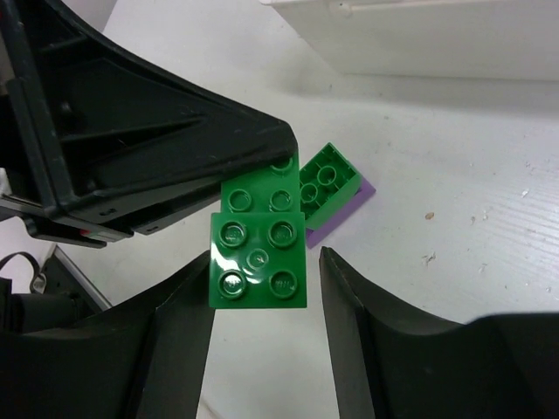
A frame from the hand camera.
Q1. Flicking between left and right images of a stereo camera here, which would appear to jump less: the green square brick seen at (257, 265) or the small green plastic brick seen at (330, 181)?
A: the small green plastic brick
B: the green square brick
A1. A: the small green plastic brick

Q2. A rope from the camera is just long enough to reach the small green plastic brick seen at (330, 181). Would it reach the green square brick seen at (257, 265) too?
A: yes
B: no
A2. A: yes

Q3. If a horizontal line sweeps up the photo from its bottom edge, which would it touch first, the small green plastic brick seen at (330, 181) or the green square brick seen at (257, 265)?
A: the green square brick
B: the small green plastic brick
A3. A: the green square brick

